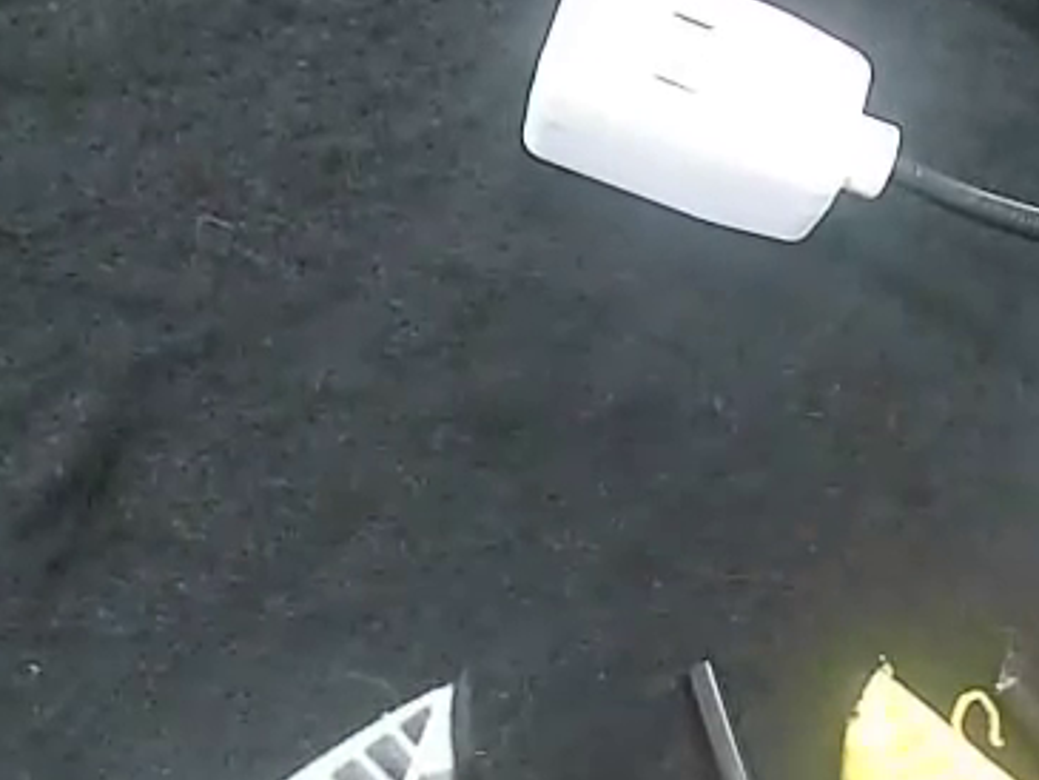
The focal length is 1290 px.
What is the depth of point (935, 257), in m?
0.223
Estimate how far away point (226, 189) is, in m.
0.197
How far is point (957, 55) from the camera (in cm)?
23.7
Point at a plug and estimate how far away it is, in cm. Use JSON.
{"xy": [681, 92], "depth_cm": 19.6}
